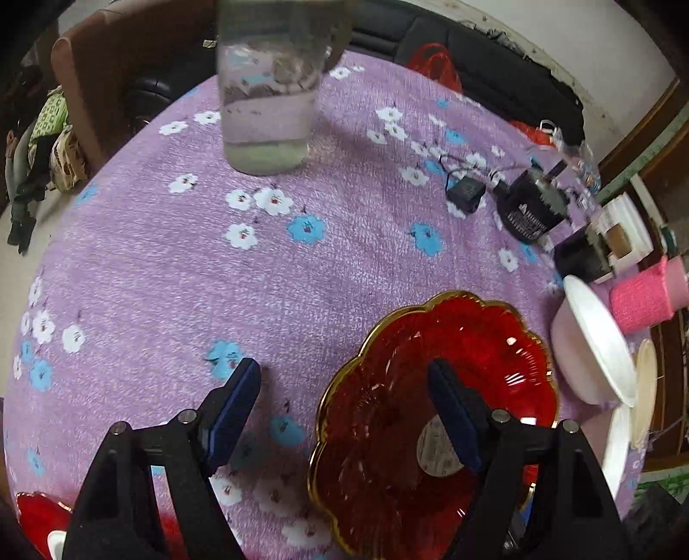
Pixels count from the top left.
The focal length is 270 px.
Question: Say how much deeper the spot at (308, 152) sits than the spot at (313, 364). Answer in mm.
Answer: 52 mm

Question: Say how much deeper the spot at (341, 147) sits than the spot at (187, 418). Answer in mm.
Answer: 125 mm

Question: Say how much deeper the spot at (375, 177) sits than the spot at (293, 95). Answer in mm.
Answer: 70 mm

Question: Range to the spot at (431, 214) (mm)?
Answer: 188 mm

